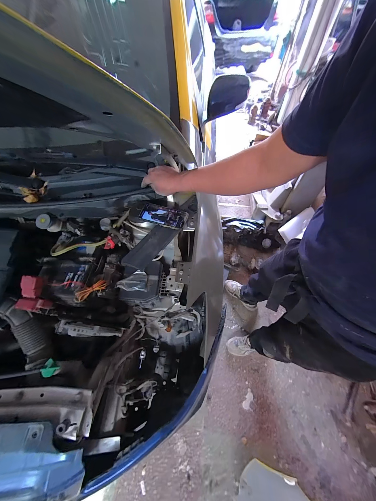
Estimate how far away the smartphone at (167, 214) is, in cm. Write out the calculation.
Edge pixels: (141, 210), (185, 222)
Real span parallel to the image plane ~ 15.9 cm
Apparent span = sqrt((185 - 141)**2 + (222 - 210)**2) = 46 px
Focal length ~ 180 px
Depth = focal length * real span / apparent span = 180 * 15.9 / 46 = 62.2 cm
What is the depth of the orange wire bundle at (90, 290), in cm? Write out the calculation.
Edge pixels: (75, 298), (106, 282)
Real span parallel to the image plane ~ 11.0 cm
Apparent span = sqrt((106 - 75)**2 + (298 - 282)**2) = 35 px
Depth = focal length * real span / apparent span = 180 * 11.0 / 35 = 56.6 cm
